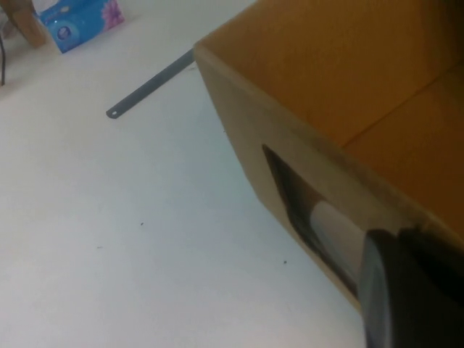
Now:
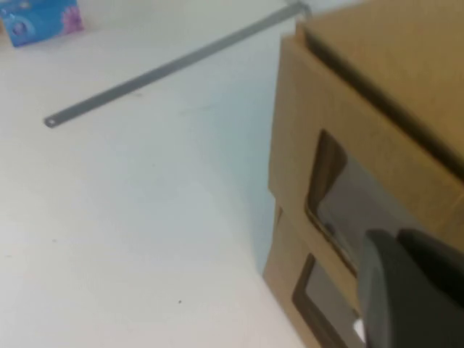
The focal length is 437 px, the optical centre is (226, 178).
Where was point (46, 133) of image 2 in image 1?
[111, 123]
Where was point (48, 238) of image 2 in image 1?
[136, 223]
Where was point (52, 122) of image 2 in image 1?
[115, 113]
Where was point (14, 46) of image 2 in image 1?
[62, 51]
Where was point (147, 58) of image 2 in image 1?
[192, 33]
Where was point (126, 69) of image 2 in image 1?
[174, 49]
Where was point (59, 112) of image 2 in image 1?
[119, 103]
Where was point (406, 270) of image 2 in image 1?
on the gripper
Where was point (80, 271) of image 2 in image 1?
[176, 248]
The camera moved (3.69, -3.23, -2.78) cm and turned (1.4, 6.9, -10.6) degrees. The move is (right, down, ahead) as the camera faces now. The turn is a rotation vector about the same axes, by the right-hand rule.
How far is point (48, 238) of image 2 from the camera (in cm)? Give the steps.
In image 1: (136, 223)
Lens distortion: small
With the camera's turn undone = (136, 223) rotated by (-1.4, -6.9, 10.6) degrees = (71, 213)
Shift in y = 213 - 238 = -25 px
Pixels from centre = 213 - 178 = 35 px
Depth = (focal length * move down - pixels from centre * move ahead) / shift = (437 * (-3.23) - 35 * (-2.78)) / (-25) = (-1411.51 - (-97.3)) / (-25) = -1314.21 / (-25) = 52.6 cm
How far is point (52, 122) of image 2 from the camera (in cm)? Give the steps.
In image 1: (115, 113)
Lens distortion: small
With the camera's turn undone = (115, 113) rotated by (-1.4, -6.9, 10.6) degrees = (71, 97)
Shift in y = 97 - 122 = -25 px
Pixels from centre = 97 - 178 = -81 px
Depth = (focal length * move down - pixels from centre * move ahead) / shift = (437 * (-3.23) - (-81) * (-2.78)) / (-25) = (-1411.51 - 225.18) / (-25) = -1636.69 / (-25) = 65.5 cm
